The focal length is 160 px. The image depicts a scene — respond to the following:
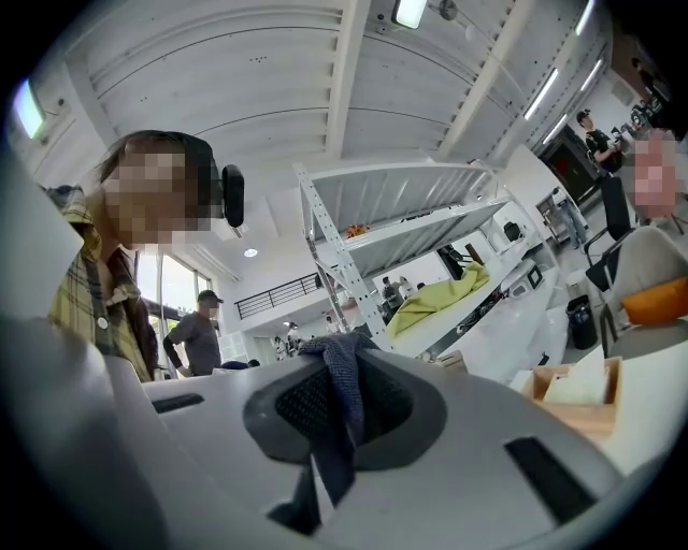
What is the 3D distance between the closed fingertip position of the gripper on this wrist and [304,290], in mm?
6589

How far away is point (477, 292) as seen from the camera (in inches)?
23.87

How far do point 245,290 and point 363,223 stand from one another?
634.3cm

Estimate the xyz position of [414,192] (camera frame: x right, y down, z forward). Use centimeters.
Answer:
(56.2, -66.5, 126.6)

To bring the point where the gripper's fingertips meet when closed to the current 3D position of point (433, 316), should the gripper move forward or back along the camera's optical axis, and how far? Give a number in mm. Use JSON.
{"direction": "forward", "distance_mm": 577}

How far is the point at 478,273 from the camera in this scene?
0.683 metres

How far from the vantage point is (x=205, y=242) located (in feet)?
14.044

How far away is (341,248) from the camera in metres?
0.585

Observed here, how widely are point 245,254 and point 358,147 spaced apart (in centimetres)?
600.4

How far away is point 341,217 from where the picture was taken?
3.820 ft

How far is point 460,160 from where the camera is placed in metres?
2.346

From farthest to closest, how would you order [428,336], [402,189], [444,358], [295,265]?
[295,265], [402,189], [444,358], [428,336]

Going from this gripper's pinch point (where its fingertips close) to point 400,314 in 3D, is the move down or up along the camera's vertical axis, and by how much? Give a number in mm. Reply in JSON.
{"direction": "down", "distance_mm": 172}

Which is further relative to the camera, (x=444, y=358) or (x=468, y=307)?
(x=444, y=358)

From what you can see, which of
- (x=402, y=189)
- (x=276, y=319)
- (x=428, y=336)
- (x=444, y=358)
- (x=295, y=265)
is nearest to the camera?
(x=428, y=336)

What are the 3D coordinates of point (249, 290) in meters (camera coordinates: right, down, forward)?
(-3.995, 0.836, 5.909)

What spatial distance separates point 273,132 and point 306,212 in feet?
3.424

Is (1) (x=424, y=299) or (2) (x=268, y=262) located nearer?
(1) (x=424, y=299)

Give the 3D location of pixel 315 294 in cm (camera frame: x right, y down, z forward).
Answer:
(-133.6, 99.5, 631.7)

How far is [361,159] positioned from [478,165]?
1.295 metres

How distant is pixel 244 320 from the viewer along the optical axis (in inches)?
216.30

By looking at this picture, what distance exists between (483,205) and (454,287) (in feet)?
2.285

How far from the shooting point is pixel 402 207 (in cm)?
141.7

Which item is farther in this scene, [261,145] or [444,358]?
[261,145]

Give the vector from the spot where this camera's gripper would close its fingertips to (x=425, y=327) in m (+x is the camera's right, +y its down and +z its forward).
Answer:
(0.309, 0.175, 0.484)

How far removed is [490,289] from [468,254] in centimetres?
486.8

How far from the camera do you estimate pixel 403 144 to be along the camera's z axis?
1906 mm
